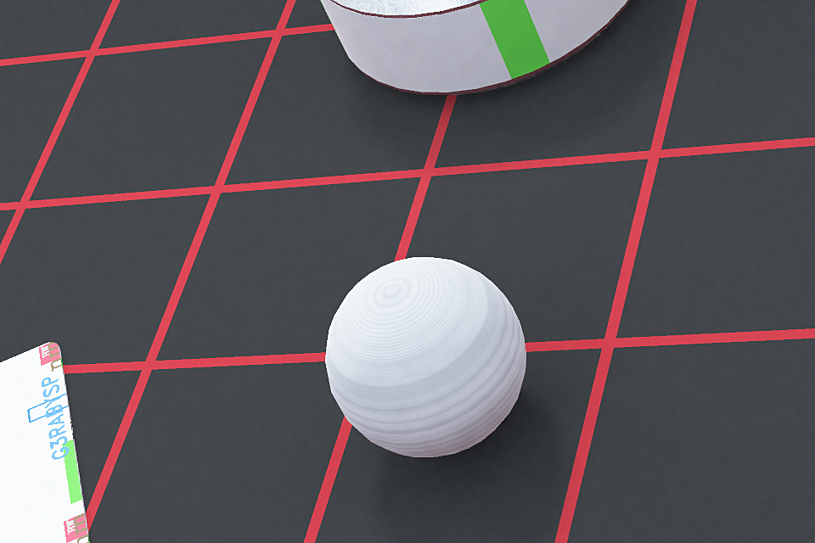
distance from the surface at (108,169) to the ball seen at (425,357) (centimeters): 17
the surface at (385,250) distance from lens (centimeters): 59
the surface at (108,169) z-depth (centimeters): 65
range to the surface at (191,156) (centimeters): 64
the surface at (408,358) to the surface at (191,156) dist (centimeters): 15
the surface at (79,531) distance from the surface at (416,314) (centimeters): 10
